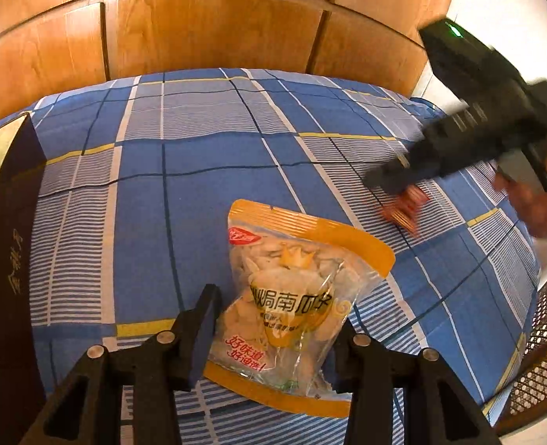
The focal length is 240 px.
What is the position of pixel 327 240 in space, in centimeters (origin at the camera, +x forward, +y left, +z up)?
(9.9, -2.2, -0.7)

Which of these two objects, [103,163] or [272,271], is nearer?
[272,271]

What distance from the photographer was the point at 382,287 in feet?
0.477

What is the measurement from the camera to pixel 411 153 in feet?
0.583

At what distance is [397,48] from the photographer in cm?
42.7

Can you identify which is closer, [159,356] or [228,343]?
[159,356]

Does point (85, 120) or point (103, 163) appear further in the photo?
point (85, 120)

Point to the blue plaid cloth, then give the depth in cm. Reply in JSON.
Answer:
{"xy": [185, 175], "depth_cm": 17.0}

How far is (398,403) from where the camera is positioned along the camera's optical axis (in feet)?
0.312

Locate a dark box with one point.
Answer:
[0,269]

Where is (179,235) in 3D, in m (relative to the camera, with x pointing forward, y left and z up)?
(0.138, 0.057, -0.008)

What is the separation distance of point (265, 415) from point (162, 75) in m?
0.406

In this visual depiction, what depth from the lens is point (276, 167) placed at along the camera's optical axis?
0.199m

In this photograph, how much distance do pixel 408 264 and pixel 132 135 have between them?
262 mm

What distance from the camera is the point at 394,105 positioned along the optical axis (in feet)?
1.376

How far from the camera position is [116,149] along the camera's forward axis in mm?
171

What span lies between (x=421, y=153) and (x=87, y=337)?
26.6 centimetres

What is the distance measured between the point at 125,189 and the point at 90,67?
323 mm

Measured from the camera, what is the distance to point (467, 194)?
0.903ft
